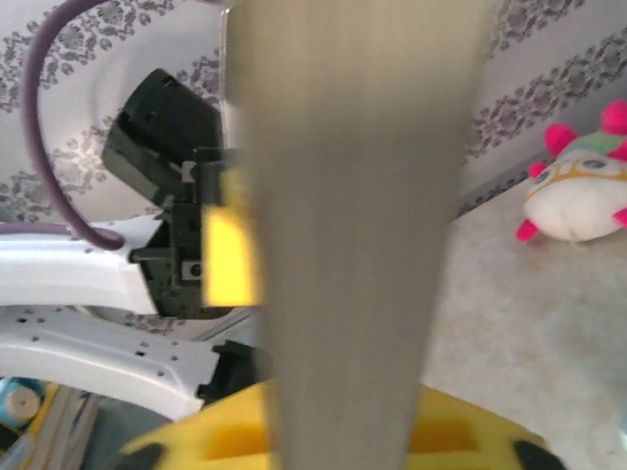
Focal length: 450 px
Query: How much more distant than pixel (133,112) is pixel (55,155)?
Result: 37.9 cm
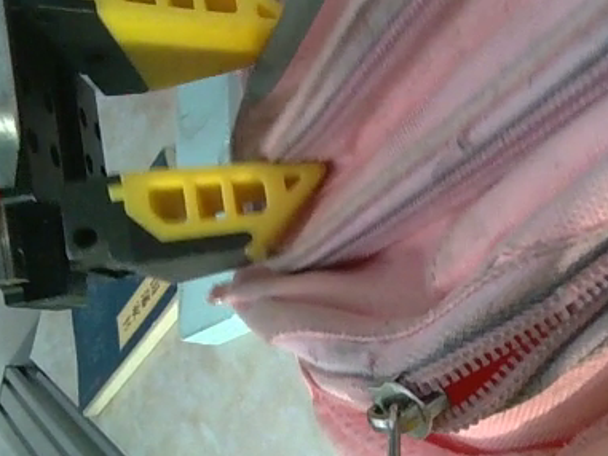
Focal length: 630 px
Query: How much more distant than pixel (63,24) is pixel (8,397)?
Result: 50.8 cm
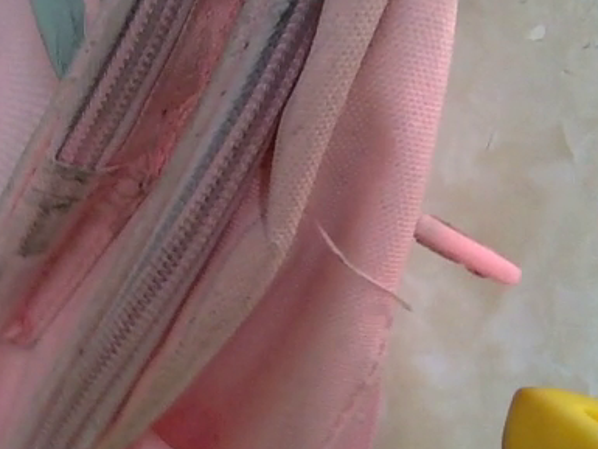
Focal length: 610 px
Query: How much more distant than pixel (294,187) is pixel (418,275)?
Result: 13.9 cm
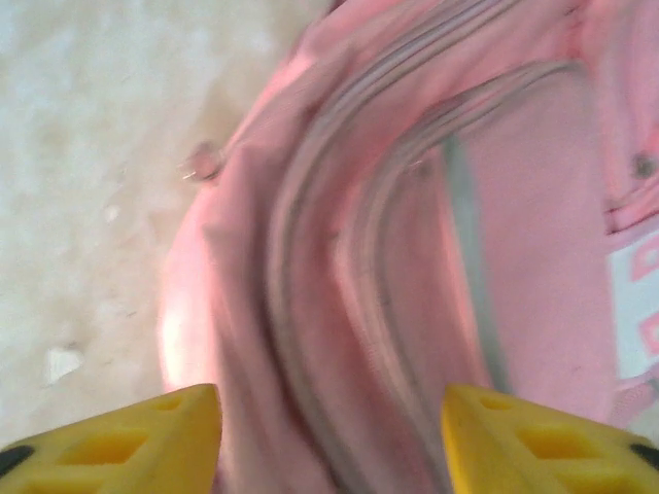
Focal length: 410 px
Query: How much more distant than pixel (462,214) is pixel (538,169)?
Result: 3.0 cm
